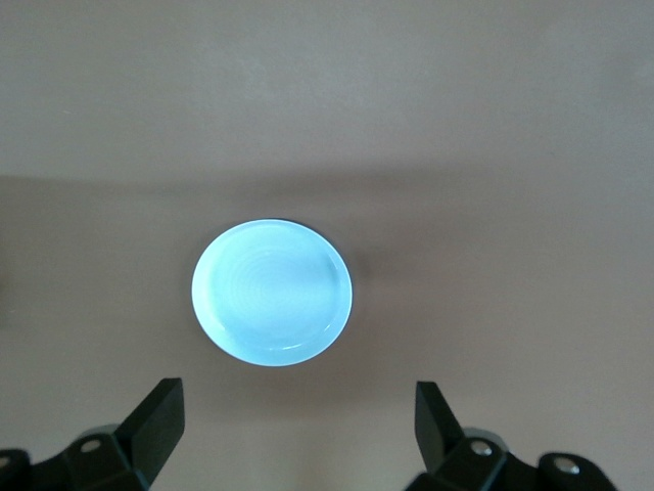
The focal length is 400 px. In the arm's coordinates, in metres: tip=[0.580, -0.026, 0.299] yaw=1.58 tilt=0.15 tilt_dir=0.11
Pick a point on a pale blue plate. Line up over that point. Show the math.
Pale blue plate: pixel (273, 292)
Spot straight below the gripper: (313, 230)
Offset right in the image ≈ -0.050 m
Offset up in the image ≈ -0.078 m
Image right, in the arm's axes = (cos(yaw), sin(yaw)) = (cos(1.58), sin(1.58)) = (-0.009, 1.000)
Image up, in the arm's axes = (-sin(yaw), cos(yaw)) = (-1.000, -0.009)
Move = offset right · image right + offset up · image up = -0.050 · (-0.009, 1.000) + (-0.078) · (-1.000, -0.009) = (0.078, -0.049) m
Target = tip + move = (0.580, -0.026) + (0.078, -0.049) = (0.658, -0.075) m
Distance to move = √(0.078² + (-0.049)²) = 0.092 m
Already lined up (within 0.02 m)? 0.092 ≥ 0.02, so no
